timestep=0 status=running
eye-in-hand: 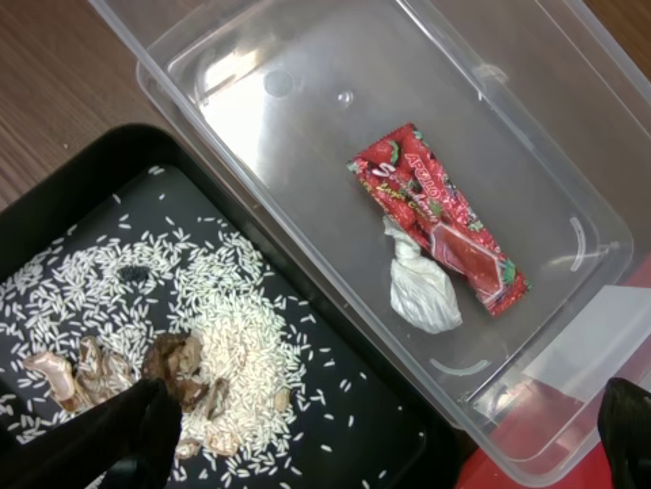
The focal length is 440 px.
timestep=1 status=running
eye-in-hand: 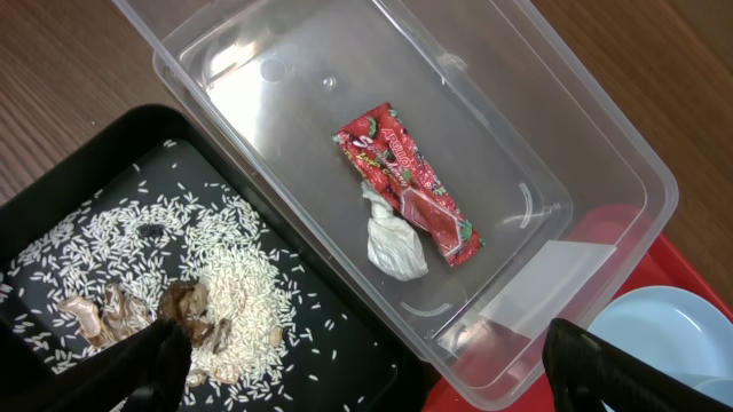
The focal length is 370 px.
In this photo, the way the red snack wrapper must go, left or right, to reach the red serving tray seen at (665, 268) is right.
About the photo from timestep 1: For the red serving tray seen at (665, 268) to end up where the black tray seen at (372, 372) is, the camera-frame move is 10.3in to the left, 2.7in down and 2.0in back.
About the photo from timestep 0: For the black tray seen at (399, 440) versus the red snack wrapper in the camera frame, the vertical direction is down.
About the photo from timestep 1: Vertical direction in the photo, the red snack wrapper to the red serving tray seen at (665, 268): down.
